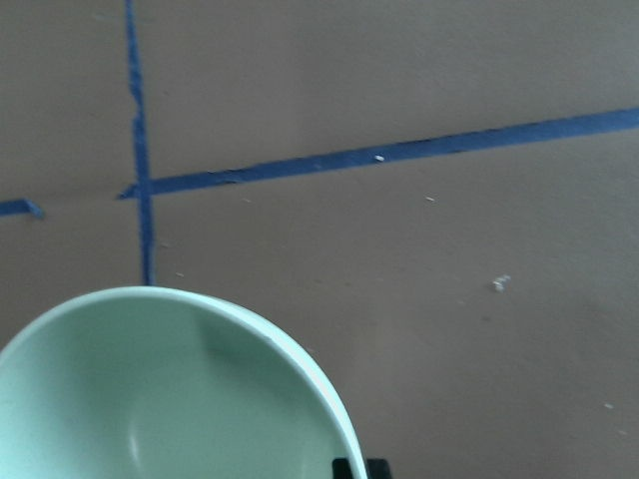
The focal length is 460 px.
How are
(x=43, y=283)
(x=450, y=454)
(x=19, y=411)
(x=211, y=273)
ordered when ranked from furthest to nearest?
1. (x=43, y=283)
2. (x=211, y=273)
3. (x=450, y=454)
4. (x=19, y=411)

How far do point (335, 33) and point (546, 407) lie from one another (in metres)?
0.23

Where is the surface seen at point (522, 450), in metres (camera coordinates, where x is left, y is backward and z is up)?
(-0.102, -0.233, -0.108)

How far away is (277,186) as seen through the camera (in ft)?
0.89

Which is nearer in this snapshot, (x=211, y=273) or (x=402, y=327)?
(x=402, y=327)

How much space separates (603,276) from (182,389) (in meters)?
0.21

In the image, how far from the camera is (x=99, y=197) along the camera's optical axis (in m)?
0.30

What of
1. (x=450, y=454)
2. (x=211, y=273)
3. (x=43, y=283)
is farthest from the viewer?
(x=43, y=283)

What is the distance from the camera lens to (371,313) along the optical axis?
0.835 feet

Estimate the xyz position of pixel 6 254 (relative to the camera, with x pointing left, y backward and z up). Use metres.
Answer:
(0.215, -0.315, -0.012)

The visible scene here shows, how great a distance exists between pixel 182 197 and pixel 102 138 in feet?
0.23

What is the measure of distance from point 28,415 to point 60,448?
18 millimetres

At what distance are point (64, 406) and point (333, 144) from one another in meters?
0.18

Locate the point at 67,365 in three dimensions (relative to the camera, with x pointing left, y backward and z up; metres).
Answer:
(0.098, -0.179, -0.050)

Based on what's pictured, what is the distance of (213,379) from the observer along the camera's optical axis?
0.19m

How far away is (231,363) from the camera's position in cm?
19.2

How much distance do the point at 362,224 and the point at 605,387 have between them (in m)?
0.15

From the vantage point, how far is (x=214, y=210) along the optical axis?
27.9 centimetres

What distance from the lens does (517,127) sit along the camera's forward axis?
241 mm

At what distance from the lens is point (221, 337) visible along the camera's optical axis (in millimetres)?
191

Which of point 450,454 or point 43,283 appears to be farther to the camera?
point 43,283

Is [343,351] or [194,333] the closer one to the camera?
[194,333]

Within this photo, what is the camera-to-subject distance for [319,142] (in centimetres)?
26.6
